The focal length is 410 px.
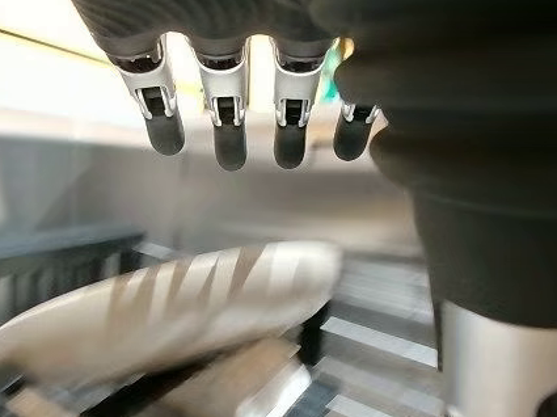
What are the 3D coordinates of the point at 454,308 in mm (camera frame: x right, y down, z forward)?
(31, 18, 74)

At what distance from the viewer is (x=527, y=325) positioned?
0.07 m

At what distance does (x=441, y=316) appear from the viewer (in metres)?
0.08

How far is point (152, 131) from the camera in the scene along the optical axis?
16.9 centimetres

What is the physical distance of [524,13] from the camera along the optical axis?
0.05 meters

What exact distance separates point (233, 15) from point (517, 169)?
0.180 feet

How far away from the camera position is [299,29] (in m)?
0.08

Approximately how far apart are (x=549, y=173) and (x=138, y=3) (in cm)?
7.2

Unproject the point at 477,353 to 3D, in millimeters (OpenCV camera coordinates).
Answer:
(35, 26, 74)

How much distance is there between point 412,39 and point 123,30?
59 millimetres

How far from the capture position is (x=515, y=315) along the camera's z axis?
0.220 ft

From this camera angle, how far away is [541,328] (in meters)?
0.07

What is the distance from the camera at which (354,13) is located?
0.192 feet

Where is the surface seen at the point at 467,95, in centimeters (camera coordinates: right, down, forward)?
(2.3, -1.4, 5.4)

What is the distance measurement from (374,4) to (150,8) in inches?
1.72

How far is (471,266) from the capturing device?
2.66 inches

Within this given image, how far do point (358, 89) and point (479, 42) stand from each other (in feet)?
0.06
